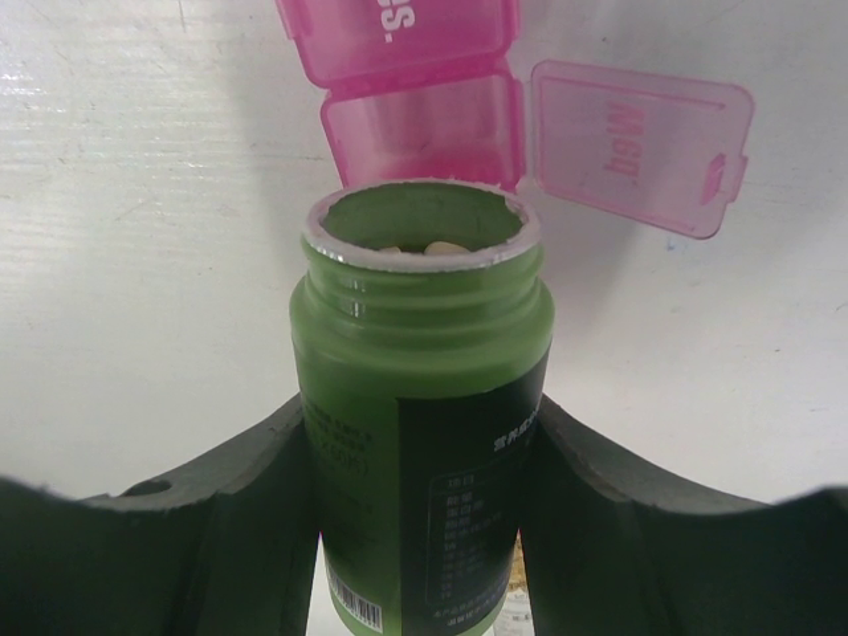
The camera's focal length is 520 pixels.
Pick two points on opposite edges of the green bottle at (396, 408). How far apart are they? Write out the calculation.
Real size ≈ 4.4 cm
Edges: (305, 408), (537, 408)
Size in the image = 537 − 305 = 232 px
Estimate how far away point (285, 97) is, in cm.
11.9
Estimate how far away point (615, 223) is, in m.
0.146
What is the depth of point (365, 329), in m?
0.080
